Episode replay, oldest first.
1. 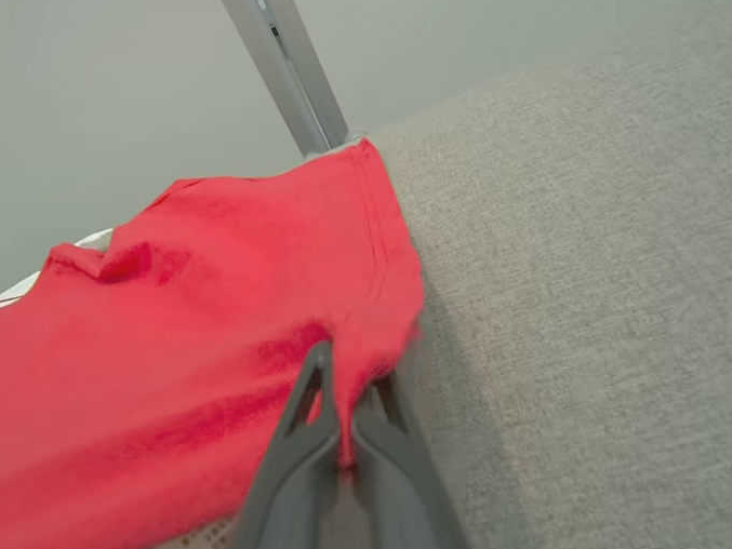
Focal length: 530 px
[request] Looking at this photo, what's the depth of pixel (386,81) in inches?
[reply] around 27.3 inches
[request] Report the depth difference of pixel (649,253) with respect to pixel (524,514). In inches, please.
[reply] around 2.1 inches
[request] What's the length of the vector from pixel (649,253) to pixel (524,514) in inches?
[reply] around 4.2 inches
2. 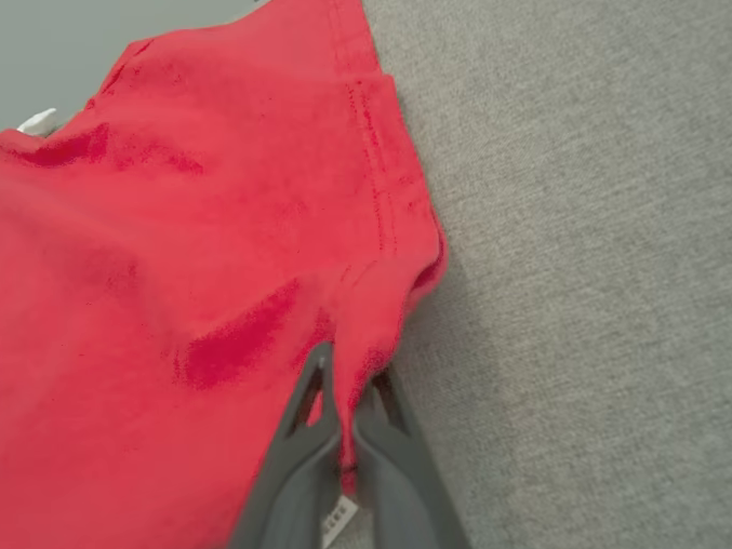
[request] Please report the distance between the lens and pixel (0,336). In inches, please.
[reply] around 8.5 inches
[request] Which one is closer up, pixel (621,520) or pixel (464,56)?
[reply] pixel (621,520)
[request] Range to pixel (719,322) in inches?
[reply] around 5.0 inches
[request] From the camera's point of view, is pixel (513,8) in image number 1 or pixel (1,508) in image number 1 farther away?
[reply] pixel (513,8) in image number 1
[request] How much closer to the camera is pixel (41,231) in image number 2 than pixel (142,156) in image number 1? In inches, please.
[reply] 18.1 inches
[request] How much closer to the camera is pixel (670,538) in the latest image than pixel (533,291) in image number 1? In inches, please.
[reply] 3.7 inches
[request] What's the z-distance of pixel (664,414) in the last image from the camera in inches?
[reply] around 4.7 inches
